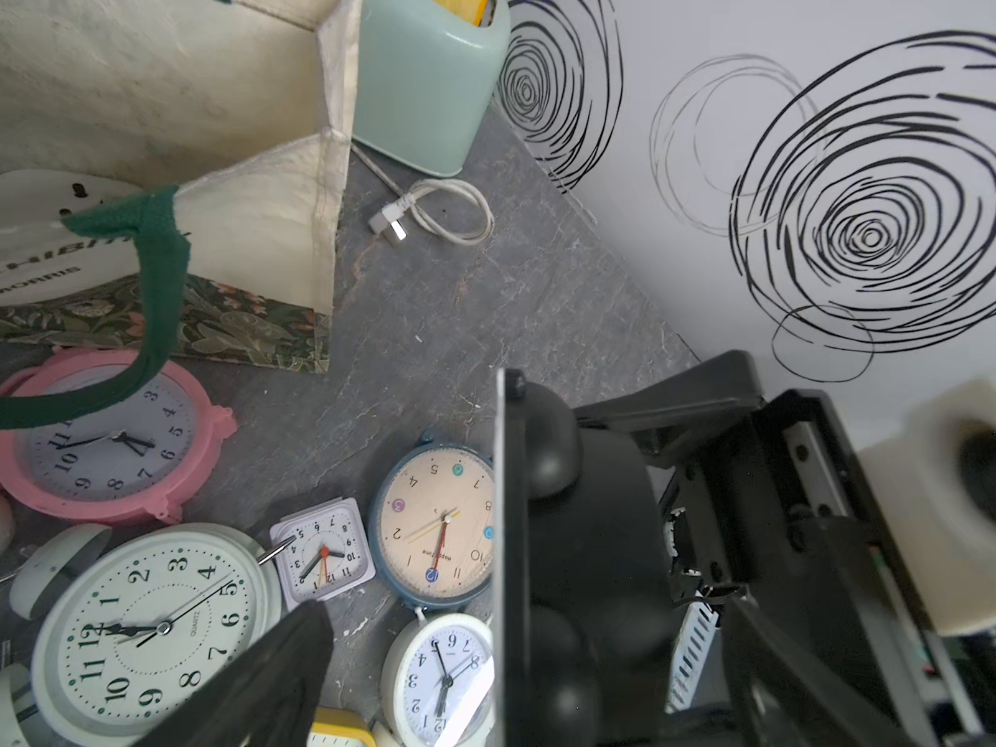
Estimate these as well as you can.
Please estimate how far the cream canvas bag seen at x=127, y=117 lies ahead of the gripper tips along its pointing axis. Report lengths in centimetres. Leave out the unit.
24.0
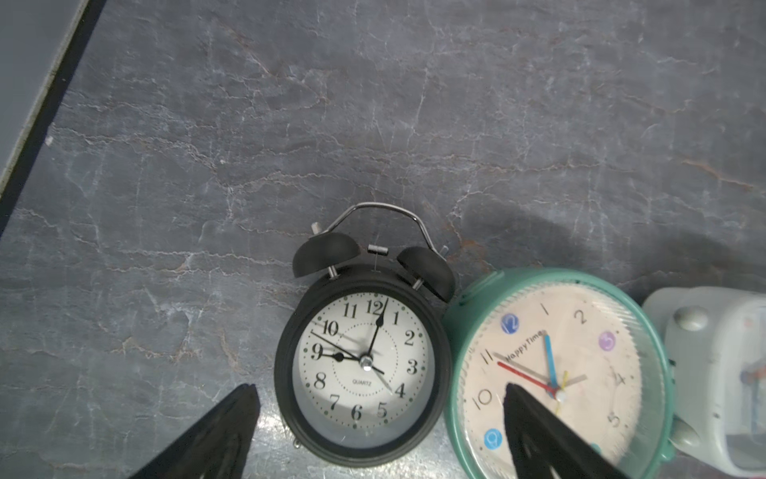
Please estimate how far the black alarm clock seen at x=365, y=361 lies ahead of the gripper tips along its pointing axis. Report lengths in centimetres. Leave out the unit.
3.0
